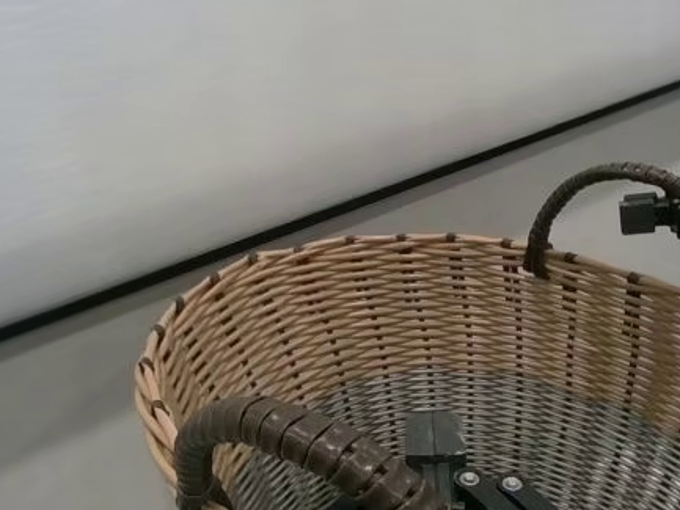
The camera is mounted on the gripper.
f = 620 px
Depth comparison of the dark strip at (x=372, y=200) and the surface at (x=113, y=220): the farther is the dark strip at (x=372, y=200).
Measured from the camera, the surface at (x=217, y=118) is fifty-one centimetres away.
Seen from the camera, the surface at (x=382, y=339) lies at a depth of forty-eight centimetres.
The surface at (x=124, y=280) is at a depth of fifty centimetres.
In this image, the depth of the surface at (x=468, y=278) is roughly forty-six centimetres.
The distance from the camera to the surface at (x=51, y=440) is fifty-two centimetres.
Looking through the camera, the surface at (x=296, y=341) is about forty-seven centimetres away.
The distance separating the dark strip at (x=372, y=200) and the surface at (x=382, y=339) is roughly nineteen centimetres.
